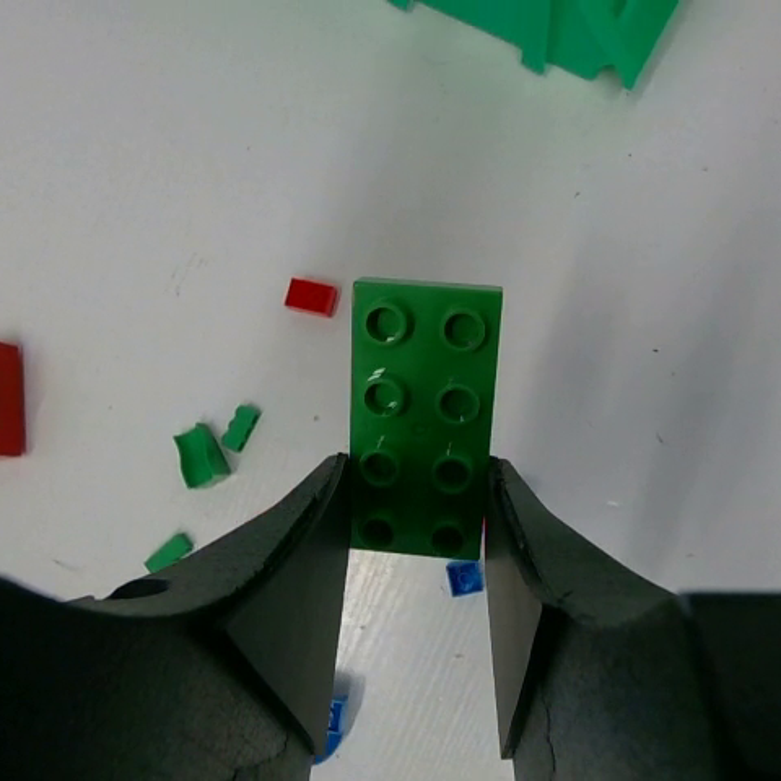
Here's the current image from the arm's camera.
### Would the green lego at pixel (x=425, y=340) need a longer hook than the red lego at pixel (x=306, y=296) to pull it in to the camera?
no

### If depth keying removed only the more distant of the green lego at pixel (x=425, y=340) and the red lego at pixel (x=306, y=296), would the red lego at pixel (x=306, y=296) stay in the picture?
no

### A guess about which side of the green lego at pixel (x=425, y=340) the red lego at pixel (x=306, y=296) is on turned out incorrect. Which side was guessed, right or left?
right

### A vertical partition drawn in the image halfway between the small blue brick at pixel (x=466, y=573) and the red lego at pixel (x=306, y=296) splits the picture in two. Which part holds the small blue brick at pixel (x=466, y=573): right or left?
right

